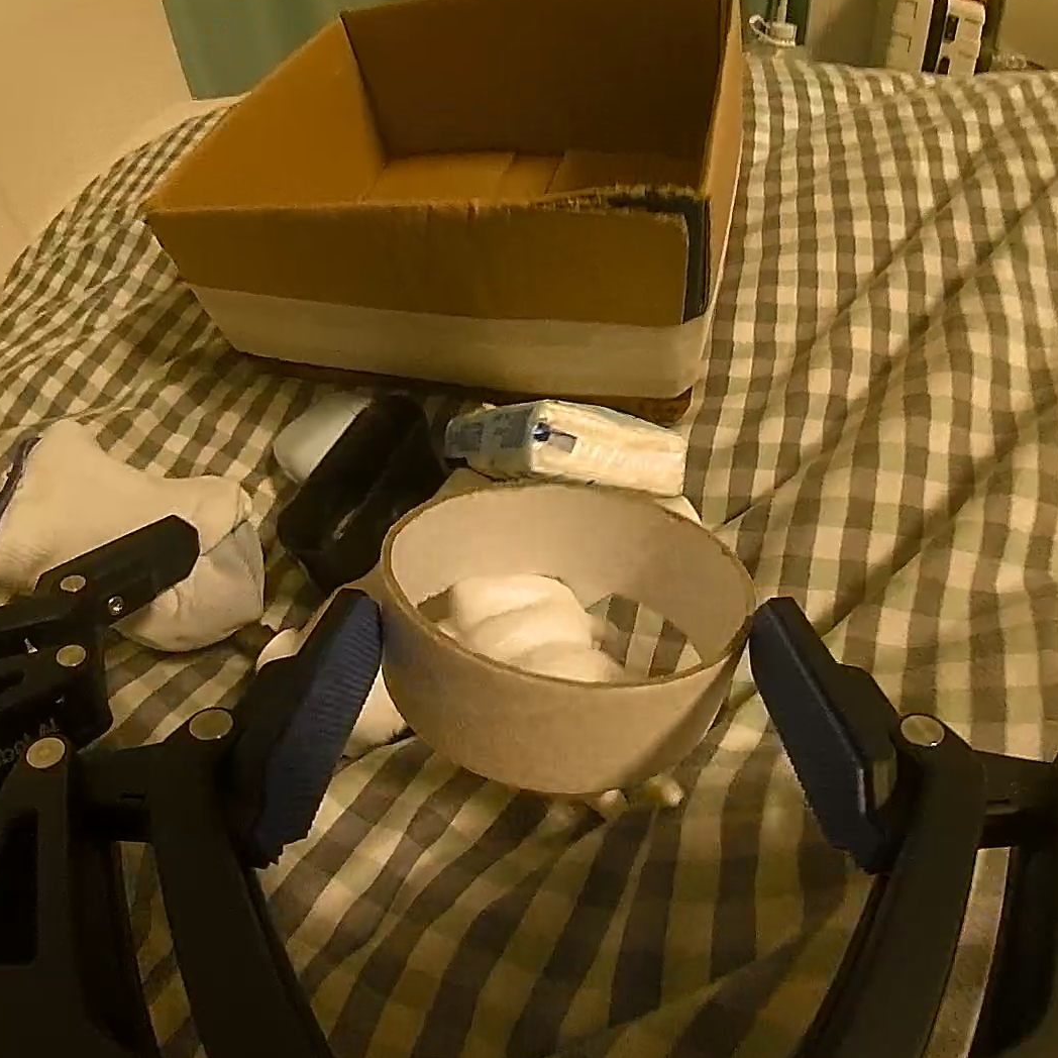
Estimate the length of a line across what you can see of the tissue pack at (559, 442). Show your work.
Real span ≈ 8.0 cm
Edges: (445, 430), (685, 457)
Span in the image = √((685 − 445)² + (457 − 430)²) = 242 px
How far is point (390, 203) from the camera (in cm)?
16.9
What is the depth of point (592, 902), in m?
0.111
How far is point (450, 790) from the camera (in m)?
0.148
